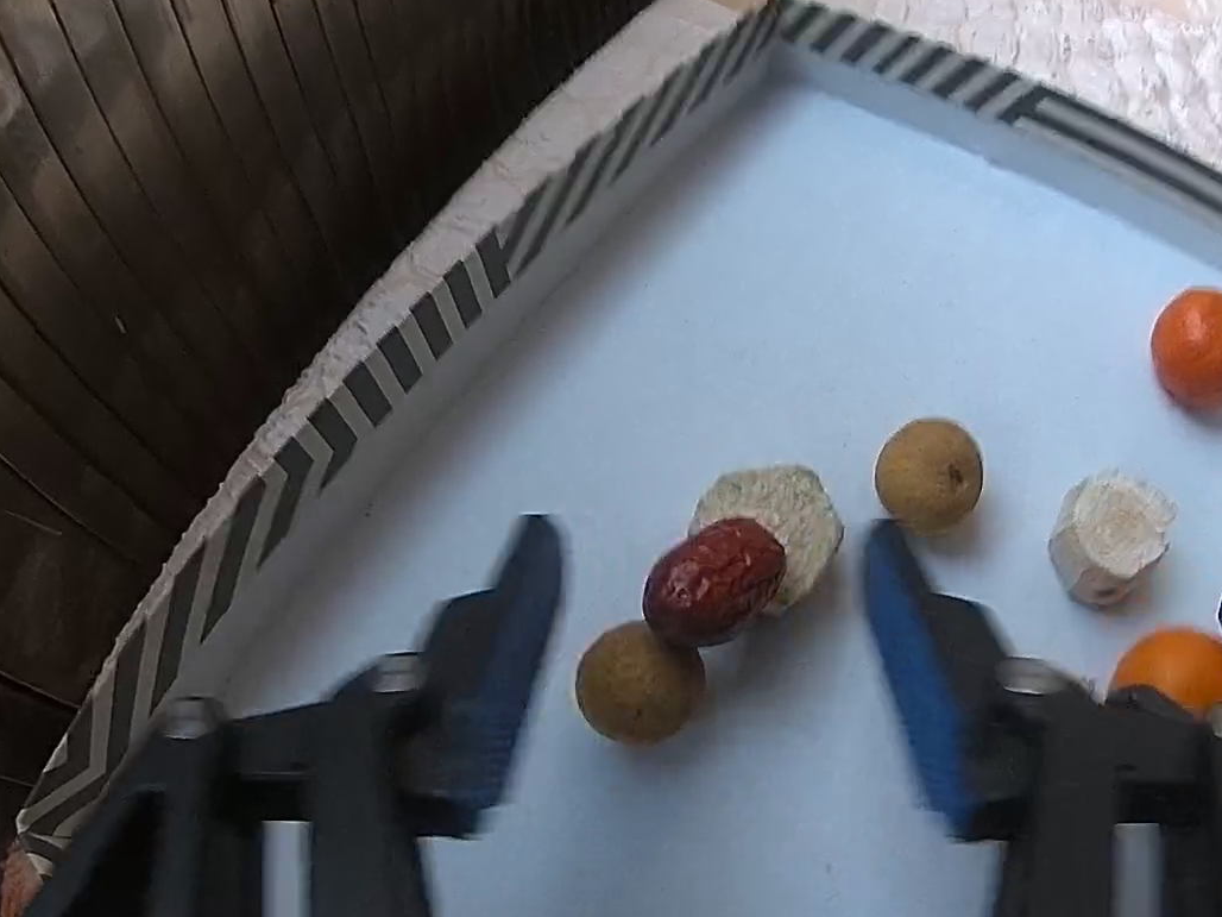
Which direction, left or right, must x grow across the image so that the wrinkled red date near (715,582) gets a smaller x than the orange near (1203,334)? Right.
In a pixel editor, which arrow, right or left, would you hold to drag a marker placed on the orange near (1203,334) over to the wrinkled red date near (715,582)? Left.
